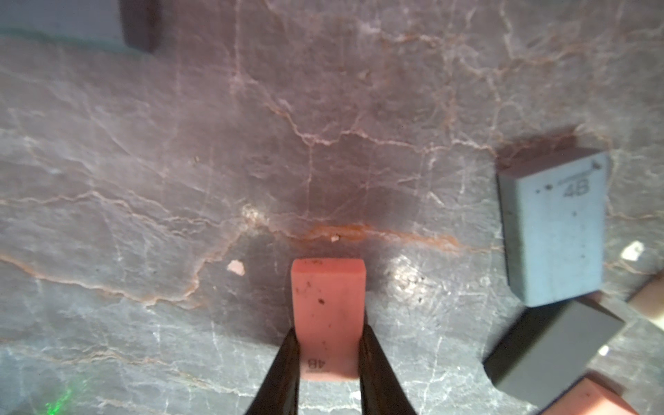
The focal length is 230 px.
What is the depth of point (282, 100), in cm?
7.0
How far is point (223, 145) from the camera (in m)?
0.07
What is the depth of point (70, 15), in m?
0.06
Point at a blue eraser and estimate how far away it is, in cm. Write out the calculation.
Position in the image: (552, 189)
Endpoints: (551, 154), (566, 298)
Size in the image = √((566 − 551)² + (298 − 154)²) = 145 px
Real size ≈ 4.6 cm
Depth = focal length × real size ÷ size in the image = 230 × 4.6 ÷ 145 = 7.3 cm
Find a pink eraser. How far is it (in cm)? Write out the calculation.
Position in the image: (328, 281)
Endpoints: (328, 258), (328, 380)
Size in the image = 380 − 258 = 122 px
Real size ≈ 4.5 cm
Depth = focal length × real size ÷ size in the image = 230 × 4.5 ÷ 122 = 8.5 cm
